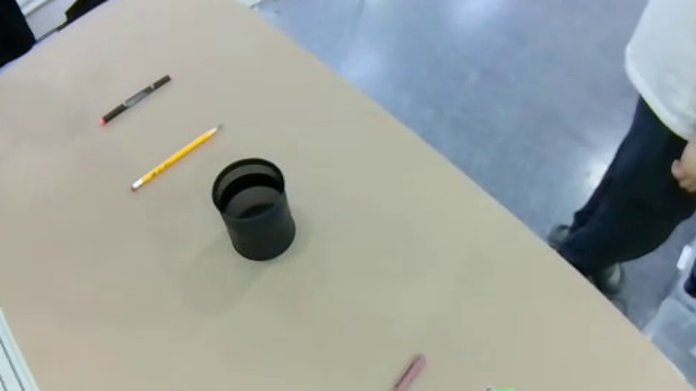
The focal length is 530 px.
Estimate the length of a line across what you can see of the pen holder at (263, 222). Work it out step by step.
True span: about 12.1 cm
Edges: (241, 161), (265, 260)
Apparent span = sqrt((265 - 241)^2 + (260 - 161)^2) = 102 px
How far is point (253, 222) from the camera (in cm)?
55.9
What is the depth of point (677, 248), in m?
1.615
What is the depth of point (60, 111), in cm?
78.7
